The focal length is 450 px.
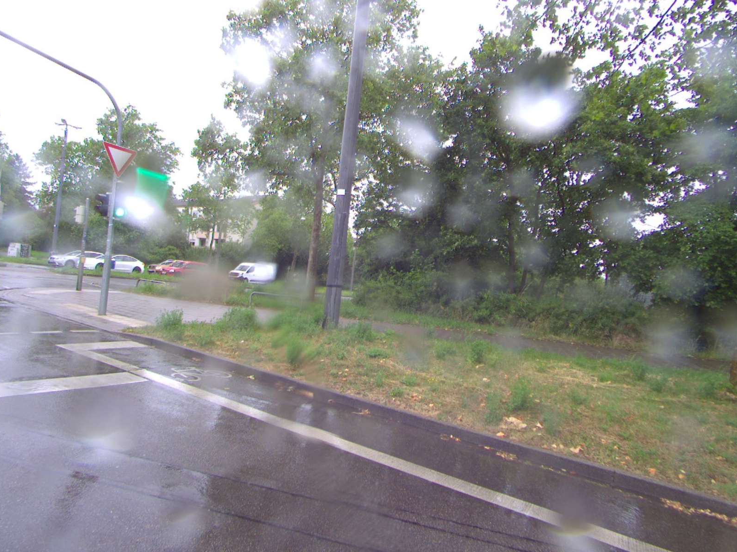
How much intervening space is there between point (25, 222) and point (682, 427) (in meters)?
83.4

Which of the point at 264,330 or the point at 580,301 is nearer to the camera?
the point at 264,330

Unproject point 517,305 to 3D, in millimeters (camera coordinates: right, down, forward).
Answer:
(4871, 934, 15020)

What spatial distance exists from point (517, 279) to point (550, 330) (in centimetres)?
655

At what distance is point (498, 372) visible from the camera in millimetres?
7449

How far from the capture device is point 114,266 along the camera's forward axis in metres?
31.7

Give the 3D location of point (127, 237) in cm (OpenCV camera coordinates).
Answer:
(-3061, -469, 5674)

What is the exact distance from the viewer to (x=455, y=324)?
14.4 metres

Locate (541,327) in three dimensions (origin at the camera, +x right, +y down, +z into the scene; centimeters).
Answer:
(536, 155, 1430)

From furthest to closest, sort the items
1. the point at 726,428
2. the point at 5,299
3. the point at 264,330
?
the point at 5,299 → the point at 264,330 → the point at 726,428

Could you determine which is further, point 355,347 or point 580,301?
point 580,301

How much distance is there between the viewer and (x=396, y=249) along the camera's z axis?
31.4m

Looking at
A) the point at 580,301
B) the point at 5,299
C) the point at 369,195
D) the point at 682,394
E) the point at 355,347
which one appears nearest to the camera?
the point at 682,394

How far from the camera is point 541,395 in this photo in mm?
6177

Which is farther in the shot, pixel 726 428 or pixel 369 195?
pixel 369 195

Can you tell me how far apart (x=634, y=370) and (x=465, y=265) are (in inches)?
415

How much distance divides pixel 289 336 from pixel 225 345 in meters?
1.18

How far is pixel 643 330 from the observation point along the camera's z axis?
533 inches

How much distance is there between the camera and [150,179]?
4350 cm

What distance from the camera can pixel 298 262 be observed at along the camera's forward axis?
7762 centimetres

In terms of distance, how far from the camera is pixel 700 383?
745 cm

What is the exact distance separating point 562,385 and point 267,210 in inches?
2540

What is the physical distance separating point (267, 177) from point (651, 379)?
14.0 m
